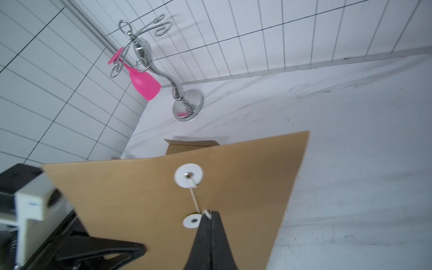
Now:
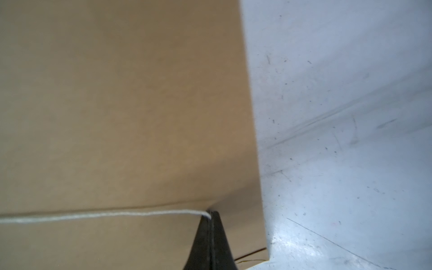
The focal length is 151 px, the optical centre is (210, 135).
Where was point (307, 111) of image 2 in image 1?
[305, 212]
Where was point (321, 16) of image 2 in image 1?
[318, 161]
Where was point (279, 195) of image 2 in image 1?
[283, 262]
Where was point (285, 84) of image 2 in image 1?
[295, 190]
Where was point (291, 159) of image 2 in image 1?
[293, 240]
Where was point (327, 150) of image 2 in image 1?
[315, 241]
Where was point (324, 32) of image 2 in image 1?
[318, 171]
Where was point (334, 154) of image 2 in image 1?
[318, 245]
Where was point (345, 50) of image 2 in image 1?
[328, 185]
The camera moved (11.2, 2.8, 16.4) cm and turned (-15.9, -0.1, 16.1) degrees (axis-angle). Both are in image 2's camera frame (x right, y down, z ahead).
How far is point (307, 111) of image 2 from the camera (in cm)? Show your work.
In image 1: (305, 212)
Lens distortion: small, but non-square pixels can throw off triangulation
Depth by eye ≈ 19.3 cm
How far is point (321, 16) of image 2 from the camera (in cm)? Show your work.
In image 1: (318, 161)
Lens distortion: small, but non-square pixels can throw off triangulation
Depth by eye ≈ 19.6 cm
